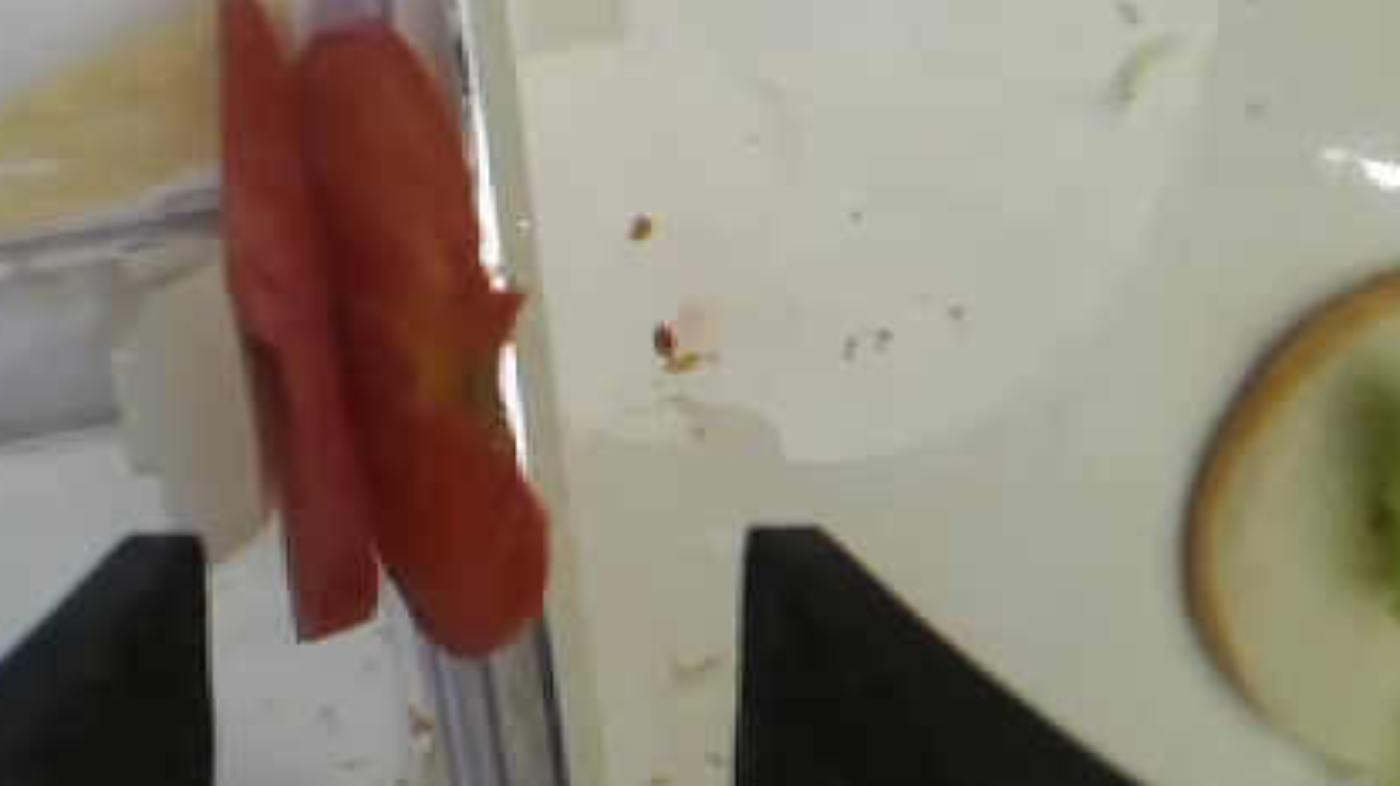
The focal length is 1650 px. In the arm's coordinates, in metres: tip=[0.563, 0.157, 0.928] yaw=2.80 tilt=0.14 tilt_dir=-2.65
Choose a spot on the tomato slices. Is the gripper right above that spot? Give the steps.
Tomato slices: pixel (379, 342)
Going straight down, the gripper lands at: (393, 284)
Error right in the picture ≈ -0.002 m
Error up in the picture ≈ -0.009 m
Picture right, in the arm's axes = (cos(yaw), sin(yaw)) = (cos(2.80), sin(2.80)) = (-0.942, 0.335)
Picture up, in the arm's axes = (-sin(yaw), cos(yaw)) = (-0.335, -0.942)
Move = error right × picture right + error up × picture up = -0.002 × (-0.942, 0.335) + (-0.009) × (-0.335, -0.942) = (0.005, 0.008) m
New position = tip + move = (0.563, 0.157) + (0.005, 0.008) = (0.568, 0.165) m
Distance to move = √(0.005² + 0.008²) = 0.009 m
Lined up (within 0.02 m)? 0.009 < 0.02, so yes
